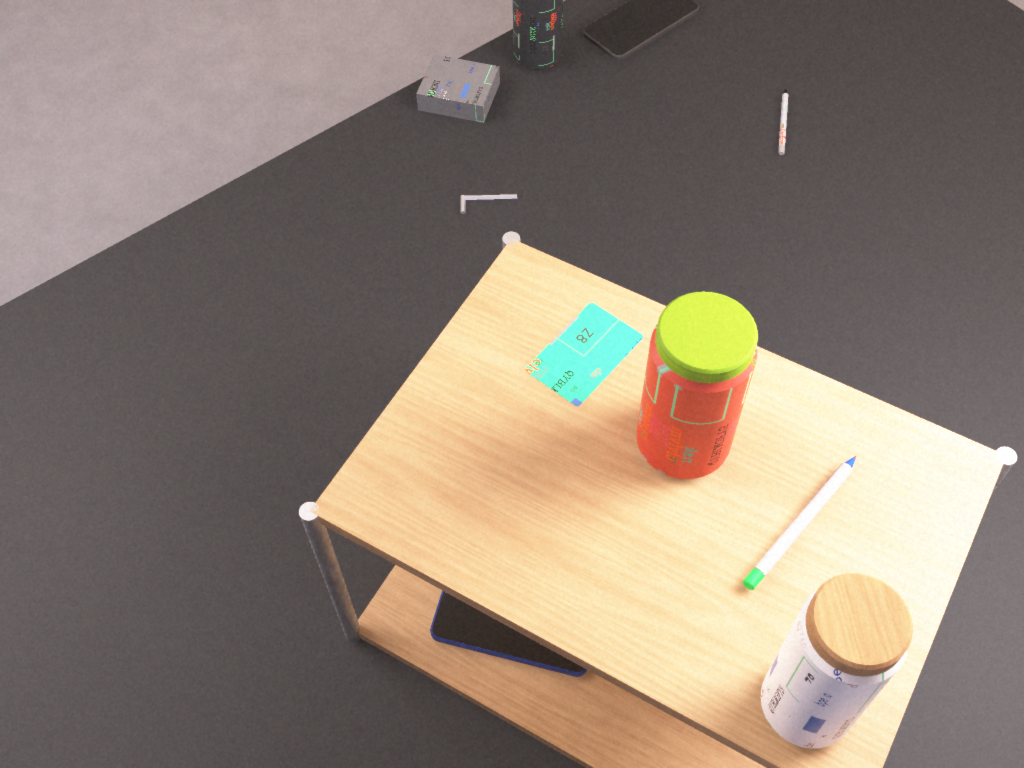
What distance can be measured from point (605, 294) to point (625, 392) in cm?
9.5

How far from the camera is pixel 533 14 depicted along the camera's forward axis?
136.5 cm

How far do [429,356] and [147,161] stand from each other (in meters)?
1.642

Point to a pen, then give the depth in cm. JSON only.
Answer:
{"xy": [783, 123], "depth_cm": 137.8}

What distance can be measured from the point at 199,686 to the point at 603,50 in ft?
2.961

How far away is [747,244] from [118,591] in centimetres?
75.0

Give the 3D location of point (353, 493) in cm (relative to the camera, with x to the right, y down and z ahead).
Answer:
(-11.6, 8.0, 84.5)

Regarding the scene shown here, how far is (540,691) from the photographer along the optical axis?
1005mm

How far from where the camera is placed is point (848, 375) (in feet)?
3.913

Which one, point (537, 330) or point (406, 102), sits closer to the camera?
point (537, 330)

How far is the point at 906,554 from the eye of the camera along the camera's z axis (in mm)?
813

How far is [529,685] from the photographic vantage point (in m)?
1.008

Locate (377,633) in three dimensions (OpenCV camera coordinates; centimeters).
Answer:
(-12.1, 22.4, 103.5)

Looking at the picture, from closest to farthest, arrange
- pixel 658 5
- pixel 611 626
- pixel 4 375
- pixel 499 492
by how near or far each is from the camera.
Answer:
pixel 611 626, pixel 499 492, pixel 4 375, pixel 658 5

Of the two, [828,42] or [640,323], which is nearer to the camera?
[640,323]

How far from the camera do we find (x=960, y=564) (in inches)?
31.84

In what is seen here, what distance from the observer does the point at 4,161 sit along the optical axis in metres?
2.349

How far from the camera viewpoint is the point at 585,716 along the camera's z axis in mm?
993
